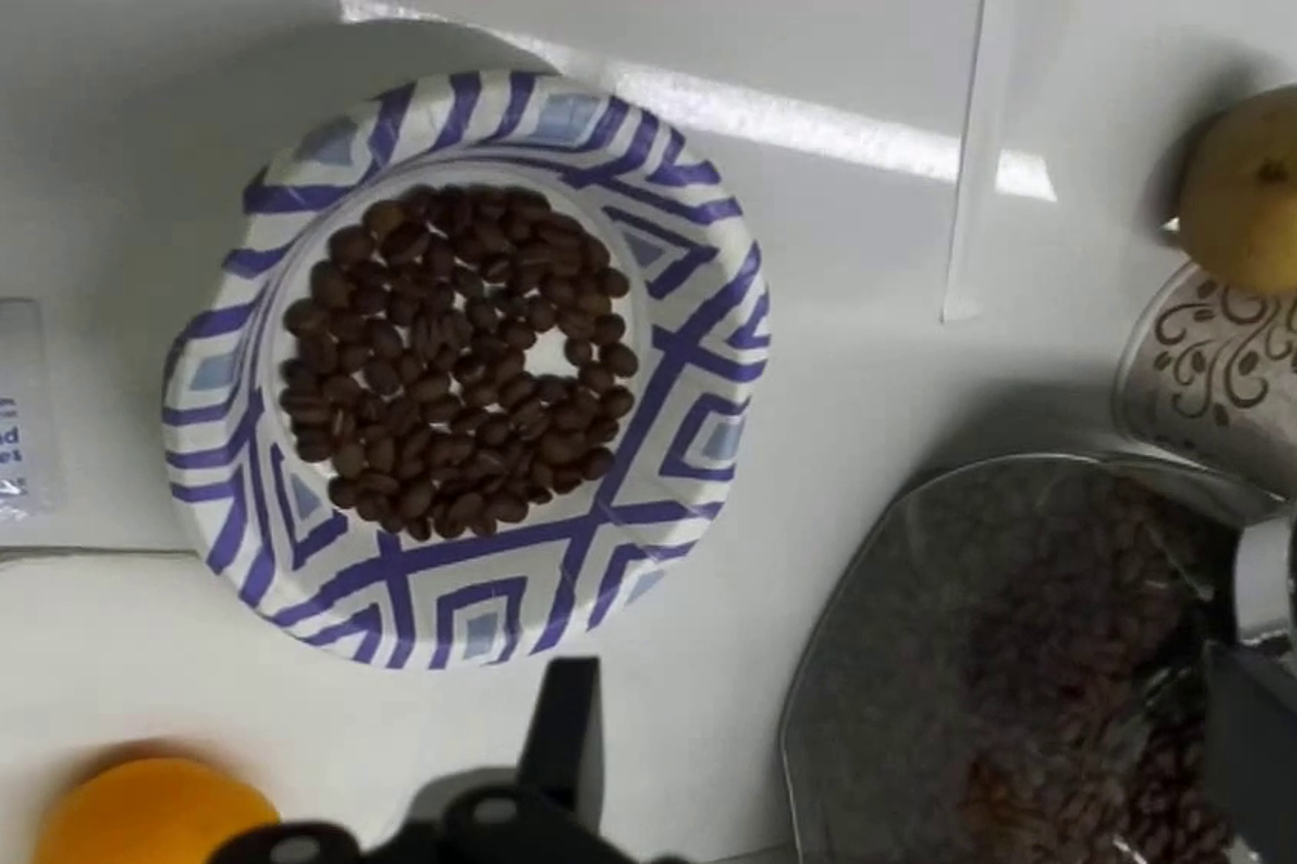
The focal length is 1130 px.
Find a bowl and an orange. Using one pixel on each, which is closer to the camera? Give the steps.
Bowl: at (466, 601), depth ~ 30.5 cm
Orange: at (131, 832), depth ~ 27.6 cm
Depths: 27.6 < 30.5
Closer to the camera: orange
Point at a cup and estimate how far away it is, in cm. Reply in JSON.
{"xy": [1279, 386], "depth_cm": 39.3}
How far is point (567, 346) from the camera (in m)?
0.306
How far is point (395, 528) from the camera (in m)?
0.303
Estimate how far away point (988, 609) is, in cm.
35.9
